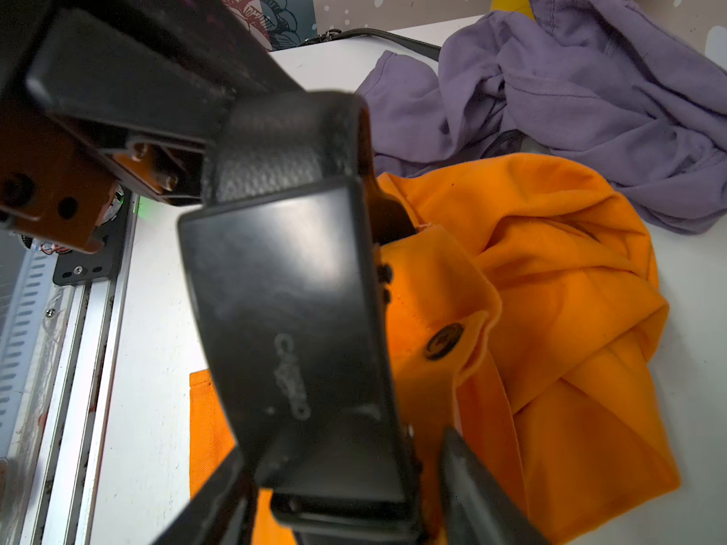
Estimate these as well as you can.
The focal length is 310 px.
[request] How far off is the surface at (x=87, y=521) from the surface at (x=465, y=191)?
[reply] Approximately 42.9 cm.
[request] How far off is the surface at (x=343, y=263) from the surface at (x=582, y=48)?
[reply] Approximately 40.9 cm.
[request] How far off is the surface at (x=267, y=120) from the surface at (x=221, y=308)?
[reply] Approximately 3.8 cm.
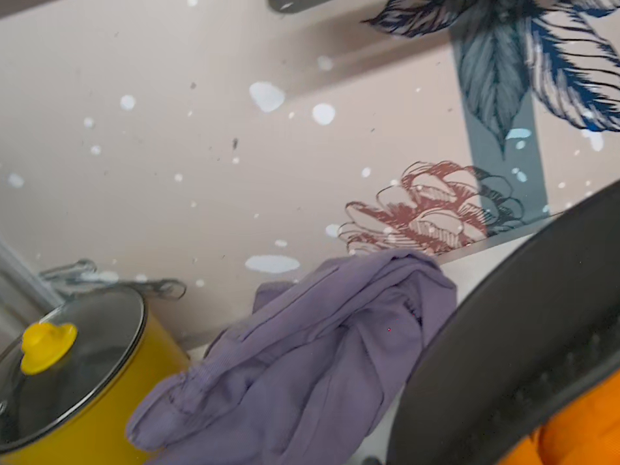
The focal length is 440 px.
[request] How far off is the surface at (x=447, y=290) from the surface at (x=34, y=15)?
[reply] Approximately 43.1 cm.
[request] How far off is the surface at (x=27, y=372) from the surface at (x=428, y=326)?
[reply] Approximately 36.4 cm.
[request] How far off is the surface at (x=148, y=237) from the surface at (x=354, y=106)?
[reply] Approximately 28.4 cm.
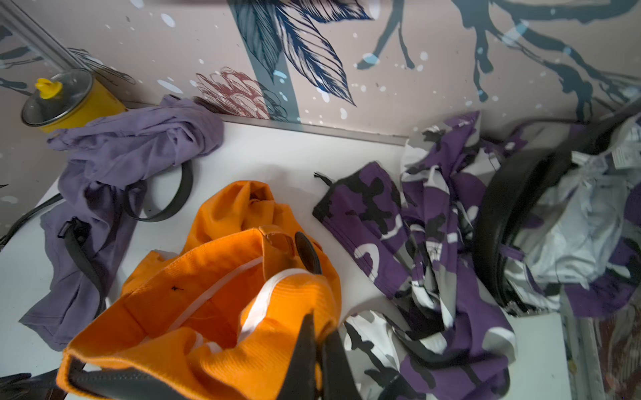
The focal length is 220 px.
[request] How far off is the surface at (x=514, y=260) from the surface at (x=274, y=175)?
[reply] Approximately 42.8 cm.
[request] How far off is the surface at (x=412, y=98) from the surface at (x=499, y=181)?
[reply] Approximately 23.0 cm.
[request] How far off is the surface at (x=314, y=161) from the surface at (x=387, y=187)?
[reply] Approximately 16.8 cm.
